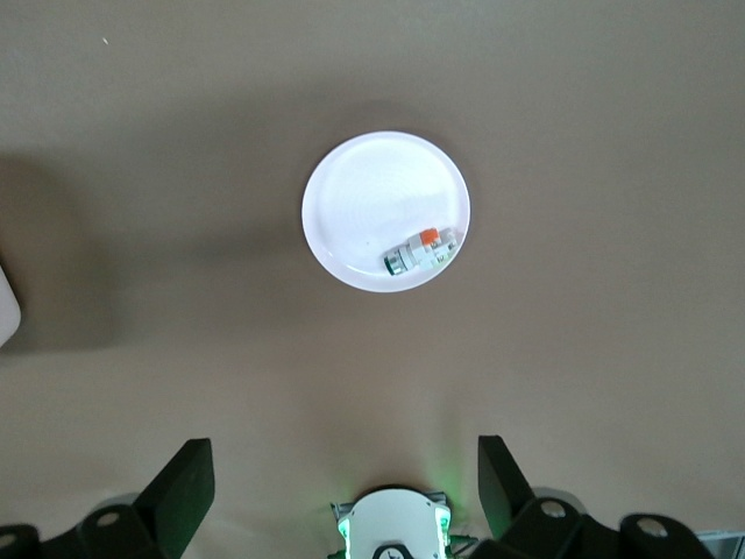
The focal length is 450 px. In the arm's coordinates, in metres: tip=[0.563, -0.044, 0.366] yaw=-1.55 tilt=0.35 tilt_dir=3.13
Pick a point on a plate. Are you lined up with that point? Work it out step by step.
Plate: pixel (361, 204)
Going straight down, the gripper lands at: (365, 185)
Offset right in the image: about -0.004 m
Offset up in the image: about -0.022 m
Image right, in the arm's axes = (cos(yaw), sin(yaw)) = (cos(-1.55), sin(-1.55)) = (0.021, -1.000)
Image up, in the arm's axes = (-sin(yaw), cos(yaw)) = (1.000, 0.021)
Move = offset right * image right + offset up * image up = -0.004 * (0.021, -1.000) + (-0.022) * (1.000, 0.021) = (-0.022, 0.004) m
New position = tip + move = (0.563, -0.044) + (-0.022, 0.004) = (0.541, -0.040) m
Length of the move = sqrt((-0.022)^2 + 0.004^2) = 0.022 m
Lined up (within 0.02 m)? 0.022 >= 0.02, so no
